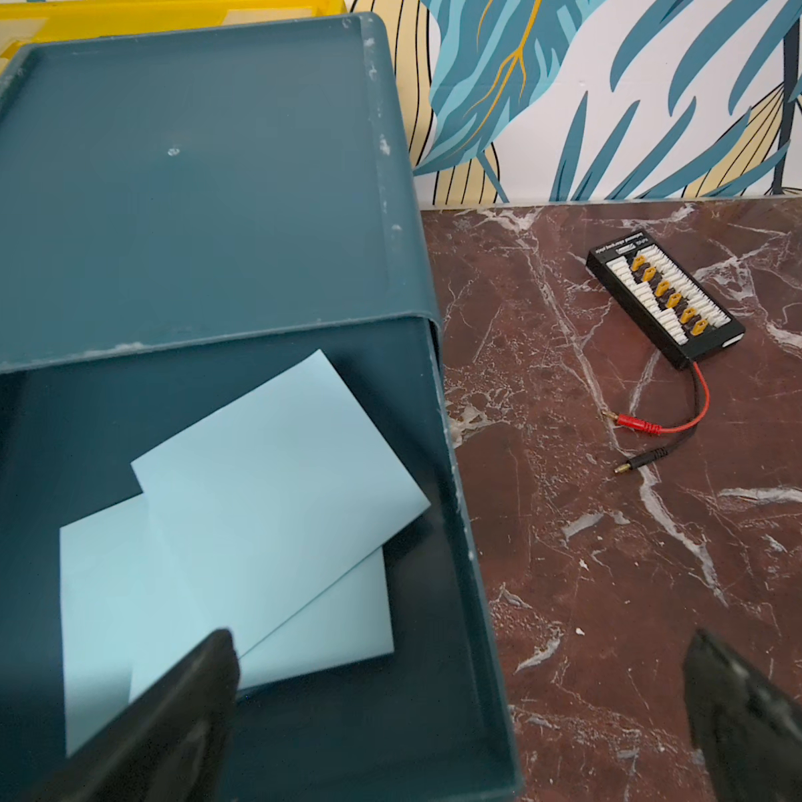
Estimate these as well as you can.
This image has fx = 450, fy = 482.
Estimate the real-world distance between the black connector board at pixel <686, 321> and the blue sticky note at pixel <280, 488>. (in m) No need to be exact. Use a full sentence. The distance from the black connector board at pixel <686, 321> to the blue sticky note at pixel <280, 488> is 0.37 metres.
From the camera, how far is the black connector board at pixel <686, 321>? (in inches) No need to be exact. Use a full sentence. From the lens, the black connector board at pixel <686, 321> is about 16 inches away.
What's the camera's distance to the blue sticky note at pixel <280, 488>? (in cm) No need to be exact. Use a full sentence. From where the picture was taken, the blue sticky note at pixel <280, 488> is about 17 centimetres away.
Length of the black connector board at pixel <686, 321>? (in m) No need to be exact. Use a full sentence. At its longest, the black connector board at pixel <686, 321> measures roughly 0.14 metres.
